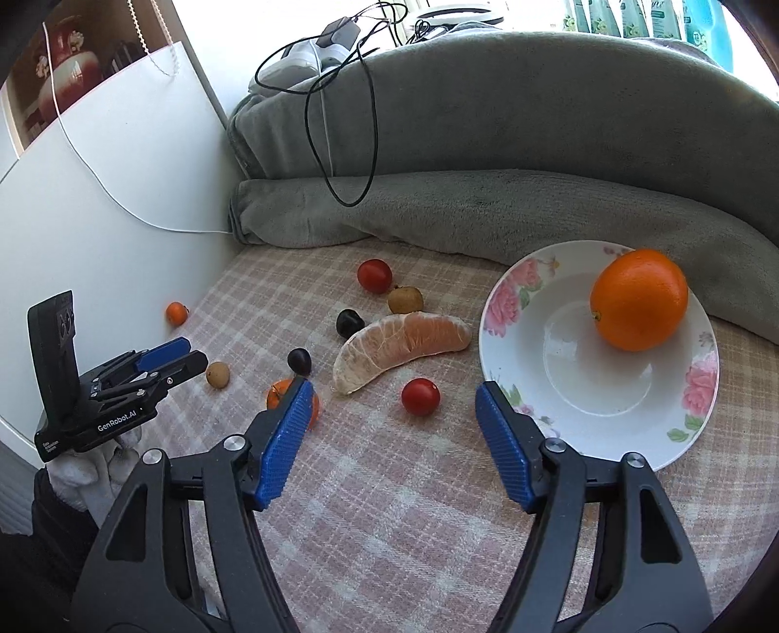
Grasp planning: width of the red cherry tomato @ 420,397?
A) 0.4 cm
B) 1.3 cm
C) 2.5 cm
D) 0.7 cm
C) 2.5 cm
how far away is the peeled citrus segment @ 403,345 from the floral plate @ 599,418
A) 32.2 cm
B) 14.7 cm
B) 14.7 cm
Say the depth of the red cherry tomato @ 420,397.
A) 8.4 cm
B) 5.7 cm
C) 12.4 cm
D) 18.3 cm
D) 18.3 cm
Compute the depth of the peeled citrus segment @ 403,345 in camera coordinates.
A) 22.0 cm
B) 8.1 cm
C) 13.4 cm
A) 22.0 cm
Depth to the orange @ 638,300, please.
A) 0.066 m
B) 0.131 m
B) 0.131 m
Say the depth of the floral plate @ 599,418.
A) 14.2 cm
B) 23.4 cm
A) 14.2 cm
